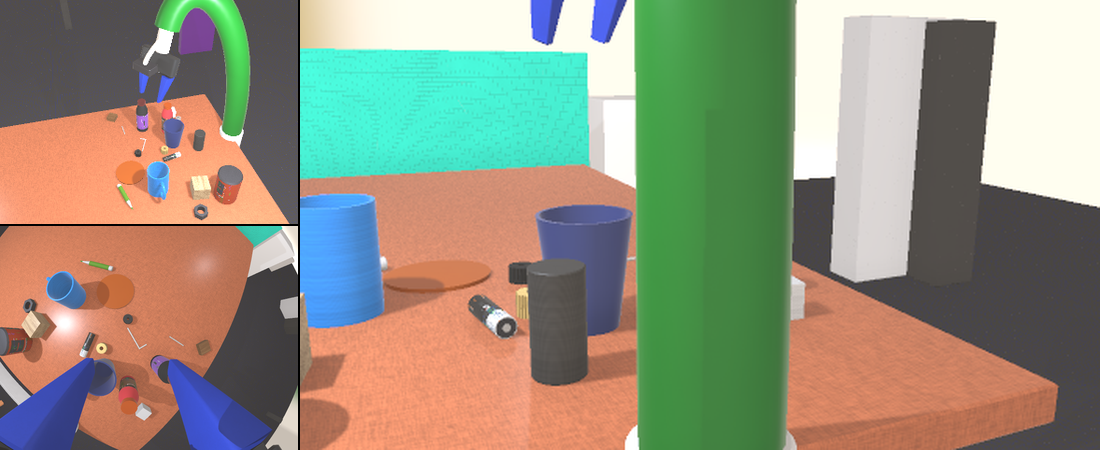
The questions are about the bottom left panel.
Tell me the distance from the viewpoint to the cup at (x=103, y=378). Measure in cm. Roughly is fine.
32 cm
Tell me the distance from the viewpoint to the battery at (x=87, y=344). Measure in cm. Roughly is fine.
31 cm
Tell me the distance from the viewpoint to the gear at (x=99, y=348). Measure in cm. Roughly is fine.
31 cm
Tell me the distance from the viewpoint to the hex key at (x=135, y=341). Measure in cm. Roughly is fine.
34 cm
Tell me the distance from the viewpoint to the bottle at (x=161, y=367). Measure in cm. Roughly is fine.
26 cm
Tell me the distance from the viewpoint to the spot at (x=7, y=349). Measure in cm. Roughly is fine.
19 cm
